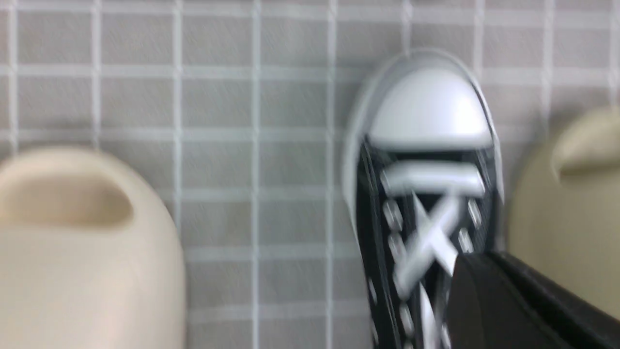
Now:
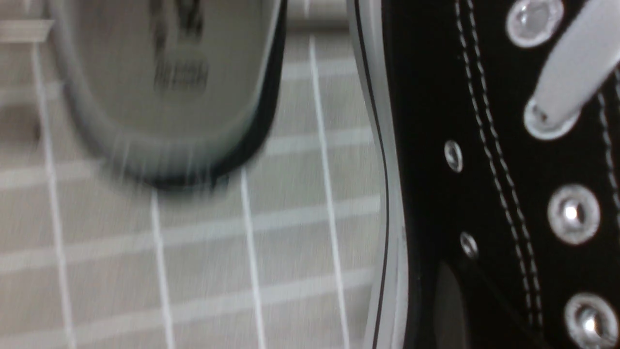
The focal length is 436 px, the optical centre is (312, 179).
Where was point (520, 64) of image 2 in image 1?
moved
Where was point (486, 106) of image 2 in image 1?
moved
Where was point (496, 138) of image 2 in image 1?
moved
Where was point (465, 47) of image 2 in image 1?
moved
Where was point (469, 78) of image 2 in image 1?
moved
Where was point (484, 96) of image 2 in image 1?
moved
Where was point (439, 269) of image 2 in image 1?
on the gripper
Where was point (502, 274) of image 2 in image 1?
on the gripper
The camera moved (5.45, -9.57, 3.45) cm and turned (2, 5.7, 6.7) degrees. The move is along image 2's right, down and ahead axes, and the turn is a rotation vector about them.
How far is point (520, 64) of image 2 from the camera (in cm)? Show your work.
Match in image 1: it moved, so can't triangulate
Estimated depth ≈ 8.6 cm
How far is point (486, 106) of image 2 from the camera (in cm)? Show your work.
Match in image 1: it moved, so can't triangulate
Estimated depth ≈ 9.5 cm
